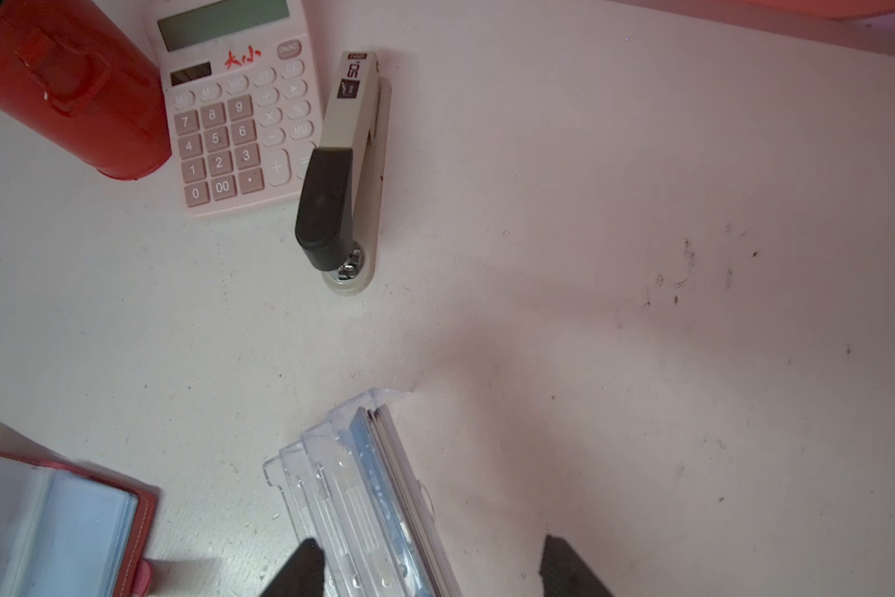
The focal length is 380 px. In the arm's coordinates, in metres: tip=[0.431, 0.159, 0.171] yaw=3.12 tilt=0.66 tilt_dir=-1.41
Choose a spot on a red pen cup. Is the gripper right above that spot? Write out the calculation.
Red pen cup: at (50, 60)
Going straight down, the gripper lands at: (455, 472)
Gap right in the picture ≈ -0.226 m
Gap up in the picture ≈ 0.223 m
Picture right, in the arm's axes = (cos(yaw), sin(yaw)) = (cos(3.12), sin(3.12)) = (-1.000, 0.022)
Picture up, in the arm's axes = (-sin(yaw), cos(yaw)) = (-0.022, -1.000)
Move = gap right · picture right + gap up · picture up = -0.226 · (-1.000, 0.022) + 0.223 · (-0.022, -1.000) = (0.221, -0.228) m
Target = tip + move = (0.431, 0.159) + (0.221, -0.228) = (0.652, -0.069) m
Distance to move = √(0.221² + (-0.228)²) = 0.318 m
Lined up (within 0.02 m)? 0.318 ≥ 0.02, so no
